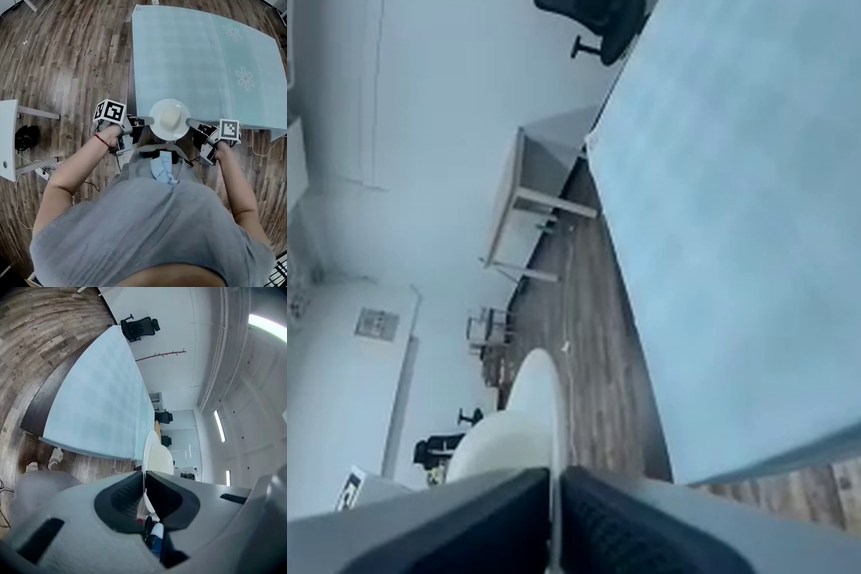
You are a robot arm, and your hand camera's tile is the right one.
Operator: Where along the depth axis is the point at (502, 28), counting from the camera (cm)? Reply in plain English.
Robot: The z-distance from the camera to the point at (502, 28) is 240.0 cm.
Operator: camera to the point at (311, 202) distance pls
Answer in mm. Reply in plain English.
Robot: From where the picture was taken, the point at (311, 202) is about 3566 mm away.
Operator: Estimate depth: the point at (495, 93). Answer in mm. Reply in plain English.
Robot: Along the camera's viewing axis, the point at (495, 93) is 2817 mm out.
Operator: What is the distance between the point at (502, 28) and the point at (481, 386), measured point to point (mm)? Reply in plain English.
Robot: The Euclidean distance from the point at (502, 28) to the point at (481, 386) measures 4022 mm.
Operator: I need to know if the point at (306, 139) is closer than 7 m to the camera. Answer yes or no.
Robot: yes
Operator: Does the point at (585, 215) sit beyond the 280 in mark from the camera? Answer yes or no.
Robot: no
